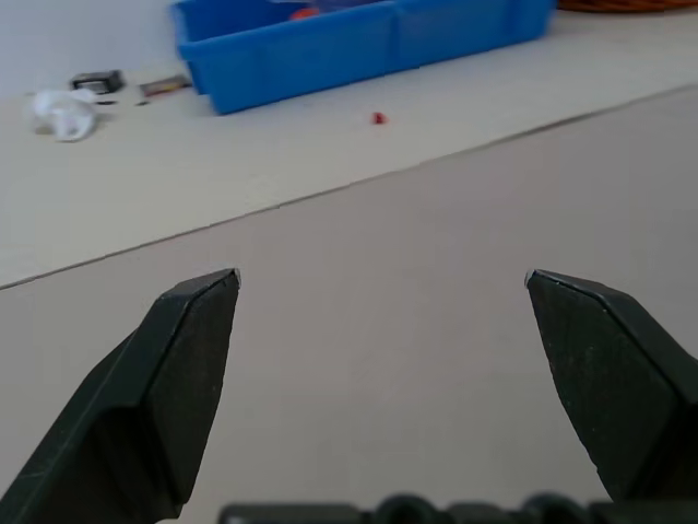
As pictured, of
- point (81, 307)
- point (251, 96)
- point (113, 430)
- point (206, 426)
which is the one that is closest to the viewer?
point (113, 430)

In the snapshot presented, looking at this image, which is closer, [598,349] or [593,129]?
[598,349]

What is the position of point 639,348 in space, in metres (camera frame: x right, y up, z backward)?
(0.045, -0.013, -0.065)

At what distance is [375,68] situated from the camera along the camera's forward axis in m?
0.38

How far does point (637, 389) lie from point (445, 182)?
179mm

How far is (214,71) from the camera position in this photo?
0.34m

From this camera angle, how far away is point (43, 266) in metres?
0.22

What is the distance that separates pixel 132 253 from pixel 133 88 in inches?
13.17

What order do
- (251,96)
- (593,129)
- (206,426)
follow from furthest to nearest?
(251,96) > (593,129) > (206,426)

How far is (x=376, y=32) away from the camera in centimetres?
35.7

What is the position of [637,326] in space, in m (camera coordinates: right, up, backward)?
(0.047, -0.010, -0.069)

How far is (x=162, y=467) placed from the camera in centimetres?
6.3

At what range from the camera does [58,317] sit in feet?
0.63

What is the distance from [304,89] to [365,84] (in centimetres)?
5.3

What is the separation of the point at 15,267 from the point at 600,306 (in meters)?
0.27

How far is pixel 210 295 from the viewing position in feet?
0.27

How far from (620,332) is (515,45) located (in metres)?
0.41

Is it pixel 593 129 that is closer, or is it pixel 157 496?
pixel 157 496

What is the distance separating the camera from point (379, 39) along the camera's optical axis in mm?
362

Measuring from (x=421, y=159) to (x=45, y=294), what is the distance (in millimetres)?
208

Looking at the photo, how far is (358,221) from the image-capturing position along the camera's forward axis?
0.21 m

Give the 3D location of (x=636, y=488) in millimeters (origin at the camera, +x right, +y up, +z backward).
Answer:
(44, -35, -65)

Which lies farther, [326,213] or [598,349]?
[326,213]
